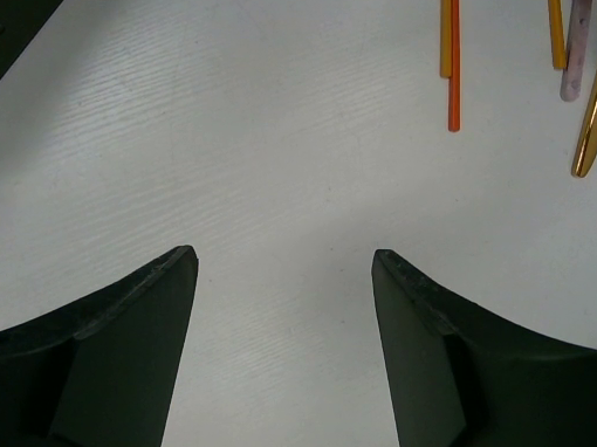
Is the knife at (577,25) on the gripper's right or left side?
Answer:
right
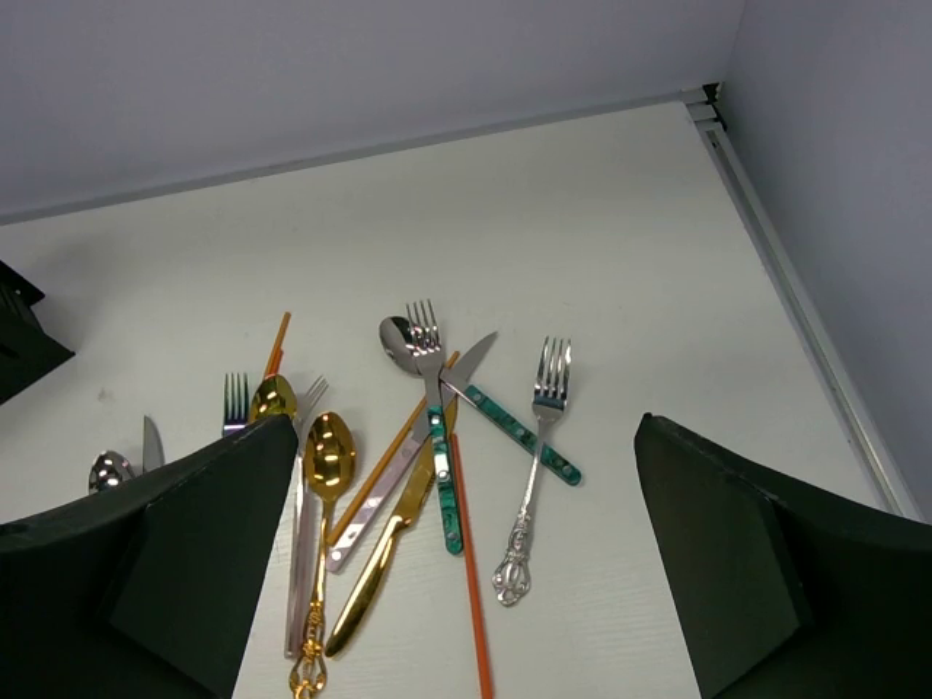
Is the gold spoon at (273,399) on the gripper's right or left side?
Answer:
left
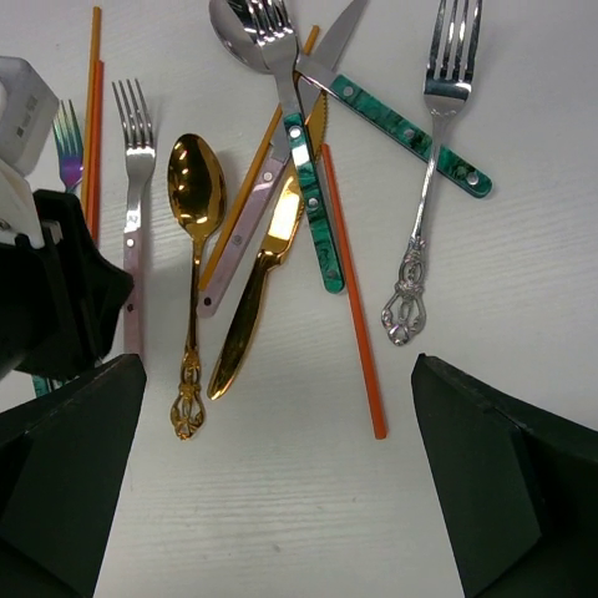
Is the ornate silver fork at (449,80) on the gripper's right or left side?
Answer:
right
